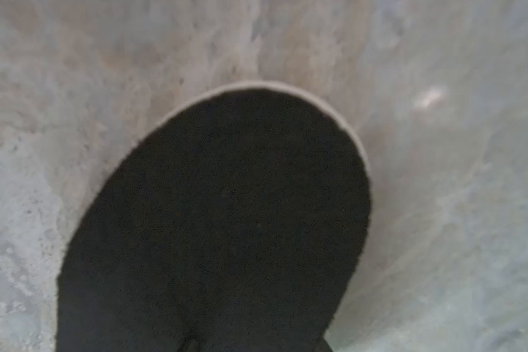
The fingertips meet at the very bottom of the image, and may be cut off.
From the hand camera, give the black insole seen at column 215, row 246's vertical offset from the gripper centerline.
up: 4.2 cm
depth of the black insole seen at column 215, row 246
around 7.6 cm
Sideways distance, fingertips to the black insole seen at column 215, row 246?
left: 1.1 cm
